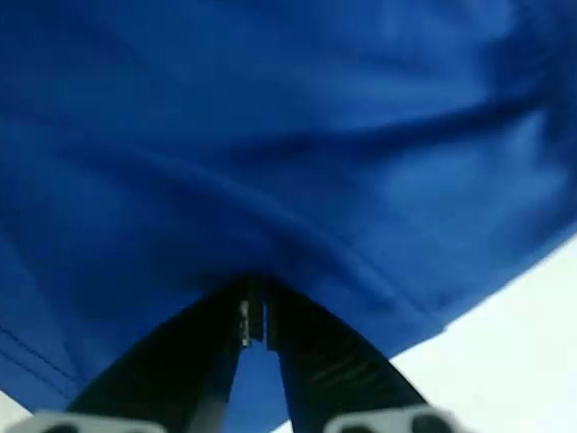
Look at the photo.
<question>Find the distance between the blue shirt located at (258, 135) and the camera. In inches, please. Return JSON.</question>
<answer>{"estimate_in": 4.6}</answer>
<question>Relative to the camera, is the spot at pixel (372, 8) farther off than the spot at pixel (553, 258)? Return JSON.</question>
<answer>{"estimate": false}</answer>
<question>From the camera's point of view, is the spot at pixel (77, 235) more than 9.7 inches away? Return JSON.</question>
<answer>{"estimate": false}</answer>
